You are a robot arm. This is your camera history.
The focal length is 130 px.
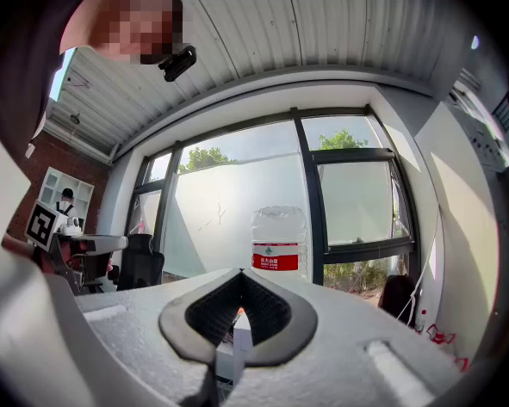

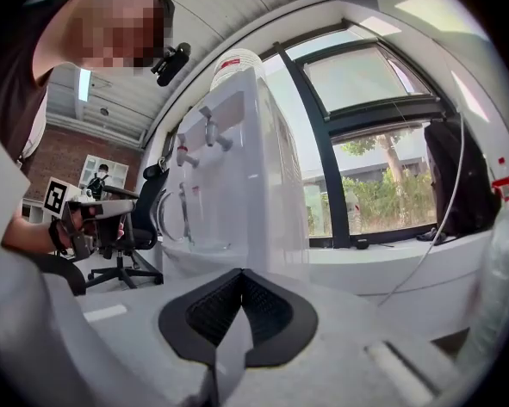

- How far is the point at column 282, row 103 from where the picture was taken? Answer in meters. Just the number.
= 0.884
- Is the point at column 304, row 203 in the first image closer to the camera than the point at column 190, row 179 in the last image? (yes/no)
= No.
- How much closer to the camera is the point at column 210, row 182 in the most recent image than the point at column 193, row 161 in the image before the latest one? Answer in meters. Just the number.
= 1.255
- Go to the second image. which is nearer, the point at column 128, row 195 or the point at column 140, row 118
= point at column 128, row 195
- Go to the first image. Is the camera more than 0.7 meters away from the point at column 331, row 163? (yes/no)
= Yes.
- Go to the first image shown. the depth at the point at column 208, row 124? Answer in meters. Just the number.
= 1.423
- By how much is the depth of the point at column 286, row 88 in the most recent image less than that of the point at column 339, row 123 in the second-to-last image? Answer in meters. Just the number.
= 0.303
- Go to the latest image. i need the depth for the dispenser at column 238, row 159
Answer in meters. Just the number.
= 0.218
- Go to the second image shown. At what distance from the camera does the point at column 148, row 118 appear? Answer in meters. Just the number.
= 1.987
